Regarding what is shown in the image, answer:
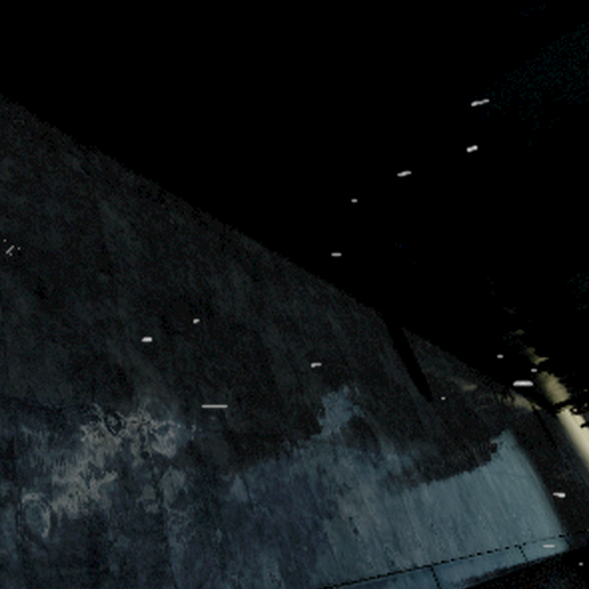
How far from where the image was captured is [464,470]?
12.4 metres

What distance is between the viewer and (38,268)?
446 centimetres

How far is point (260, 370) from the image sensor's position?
7.05 m

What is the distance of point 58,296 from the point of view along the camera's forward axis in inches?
179

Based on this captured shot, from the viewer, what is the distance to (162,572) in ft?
14.3

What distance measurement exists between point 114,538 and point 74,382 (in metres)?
0.99

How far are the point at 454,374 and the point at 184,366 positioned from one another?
1127 cm

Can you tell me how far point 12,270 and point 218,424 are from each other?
7.83 feet

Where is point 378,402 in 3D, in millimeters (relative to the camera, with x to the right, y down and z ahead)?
(1078, 1486, 10085)

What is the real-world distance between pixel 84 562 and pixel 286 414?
3.53m

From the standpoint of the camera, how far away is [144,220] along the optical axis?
6248mm

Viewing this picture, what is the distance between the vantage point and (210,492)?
5228mm

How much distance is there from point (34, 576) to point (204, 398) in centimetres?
249

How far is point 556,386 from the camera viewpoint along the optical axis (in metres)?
26.1

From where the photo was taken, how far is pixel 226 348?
658 cm

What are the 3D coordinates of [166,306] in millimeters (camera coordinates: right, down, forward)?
(-1212, 103, 5883)

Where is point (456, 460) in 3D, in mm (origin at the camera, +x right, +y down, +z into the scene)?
(2555, 2708, 12323)
